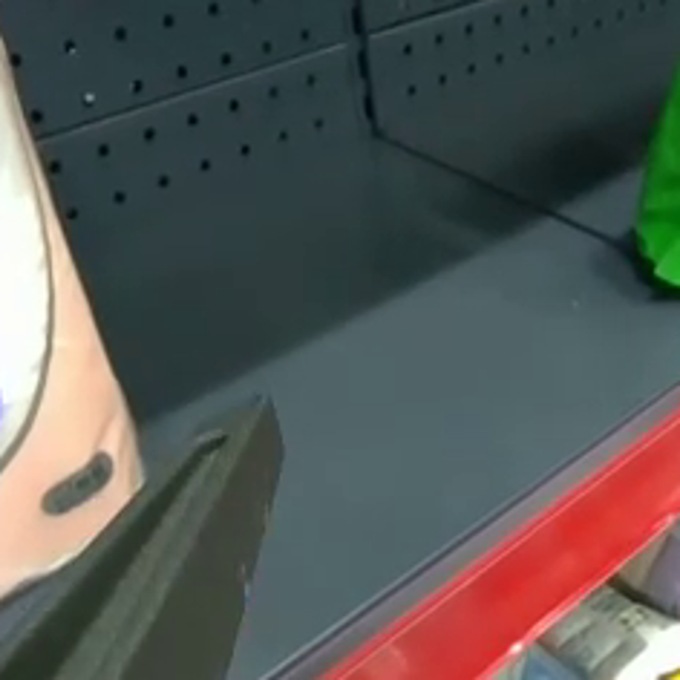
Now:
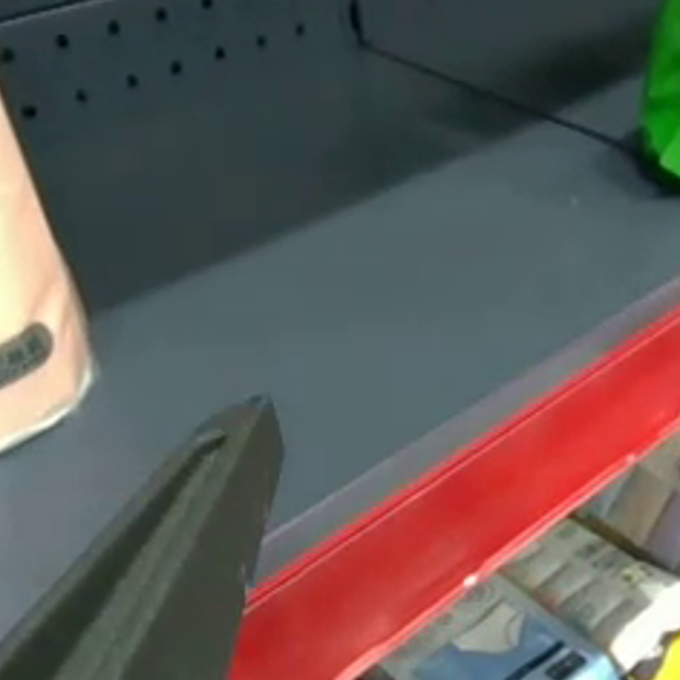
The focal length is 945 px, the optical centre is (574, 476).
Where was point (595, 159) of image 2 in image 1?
[594, 259]
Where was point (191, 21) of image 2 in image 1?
[219, 124]
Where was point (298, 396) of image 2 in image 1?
[330, 508]
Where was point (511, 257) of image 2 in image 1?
[519, 366]
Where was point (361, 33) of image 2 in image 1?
[375, 122]
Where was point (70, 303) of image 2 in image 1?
[126, 430]
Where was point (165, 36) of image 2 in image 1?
[195, 138]
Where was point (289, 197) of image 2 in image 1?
[314, 300]
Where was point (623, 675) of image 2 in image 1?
out of view
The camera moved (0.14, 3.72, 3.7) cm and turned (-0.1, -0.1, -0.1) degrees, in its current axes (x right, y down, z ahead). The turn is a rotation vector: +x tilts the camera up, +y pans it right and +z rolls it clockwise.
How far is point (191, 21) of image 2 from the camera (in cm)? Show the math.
Match in image 1: (219, 124)
Lens distortion: small
With the camera's turn undone = (219, 124) rotated by (0.1, 0.1, 0.1) degrees = (221, 122)
Disparity in y = 122 − 21 = 101 px
Pixels from centre = 122 − 476 = -354 px
Depth = (focal length × move down − pixels from centre × move ahead) / disparity = (945 × 3.72 − (-354) × 3.7) / 101 = (3515.4 − (-1309.8)) / 101 = 4825.2 / 101 = 47.8 cm
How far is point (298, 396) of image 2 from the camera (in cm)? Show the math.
Match in image 1: (330, 508)
Lens distortion: small
With the camera's turn undone = (330, 508) rotated by (0.1, 0.1, 0.1) degrees = (332, 506)
Disparity in y = 506 − 396 = 110 px
Pixels from centre = 506 − 476 = 30 px
Depth = (focal length × move down − pixels from centre × move ahead) / disparity = (945 × 3.72 − 30 × 3.7) / 110 = (3515.4 − 111) / 110 = 3404.4 / 110 = 30.9 cm
